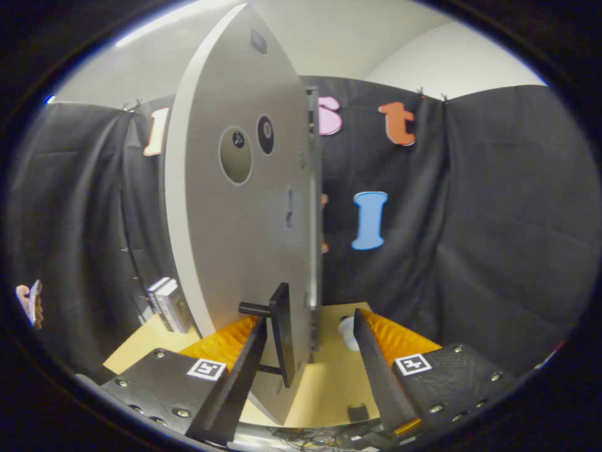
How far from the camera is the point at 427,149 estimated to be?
2.559ft

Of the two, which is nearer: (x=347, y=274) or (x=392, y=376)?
(x=392, y=376)

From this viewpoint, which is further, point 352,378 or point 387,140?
point 387,140

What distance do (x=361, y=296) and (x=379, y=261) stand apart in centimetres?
23.8

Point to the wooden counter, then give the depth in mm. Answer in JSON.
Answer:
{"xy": [330, 383], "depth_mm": 463}

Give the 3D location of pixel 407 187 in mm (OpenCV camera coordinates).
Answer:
(481, -207, 834)

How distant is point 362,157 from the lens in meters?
0.814

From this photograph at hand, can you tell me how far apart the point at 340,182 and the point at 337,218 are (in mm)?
179

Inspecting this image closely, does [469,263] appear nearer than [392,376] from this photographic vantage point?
No

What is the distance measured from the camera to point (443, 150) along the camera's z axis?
0.763 metres

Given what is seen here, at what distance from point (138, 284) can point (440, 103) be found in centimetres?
181.1

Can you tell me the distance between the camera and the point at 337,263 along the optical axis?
0.938 m

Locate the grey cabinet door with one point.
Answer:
(236, 207)

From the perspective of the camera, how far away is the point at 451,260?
801 millimetres

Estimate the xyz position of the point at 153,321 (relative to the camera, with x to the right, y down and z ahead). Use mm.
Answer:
(-743, 530, 716)

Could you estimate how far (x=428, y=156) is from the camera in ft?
2.591

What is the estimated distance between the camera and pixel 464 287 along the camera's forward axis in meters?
0.698

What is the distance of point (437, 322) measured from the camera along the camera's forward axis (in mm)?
833

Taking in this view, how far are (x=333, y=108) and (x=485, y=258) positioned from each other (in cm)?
100.3
